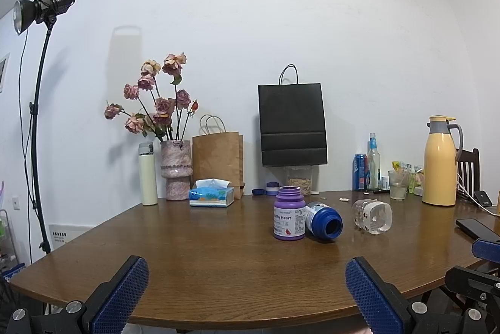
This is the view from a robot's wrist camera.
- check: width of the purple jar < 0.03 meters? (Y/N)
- N
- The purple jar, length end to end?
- 0.105 meters
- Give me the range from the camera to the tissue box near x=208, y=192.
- 0.777 meters
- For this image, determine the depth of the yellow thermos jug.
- 0.577 meters
